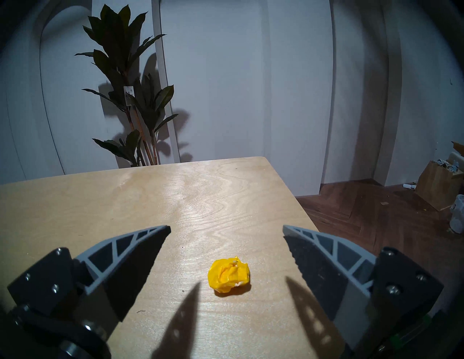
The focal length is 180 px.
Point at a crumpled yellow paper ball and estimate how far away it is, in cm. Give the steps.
Pixel: (229, 275)
Opposite edges: (207, 279), (249, 271)
Span in pixels = √((249 - 207)² + (279 - 271)²) = 43 px
Physical span ≈ 3.6 cm
Distance from the camera = focal length × physical span / span in pixels = 180 × 3.6 / 43 = 15.1 cm
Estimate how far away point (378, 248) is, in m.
0.966
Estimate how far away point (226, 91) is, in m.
1.415
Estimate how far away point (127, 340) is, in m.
0.108
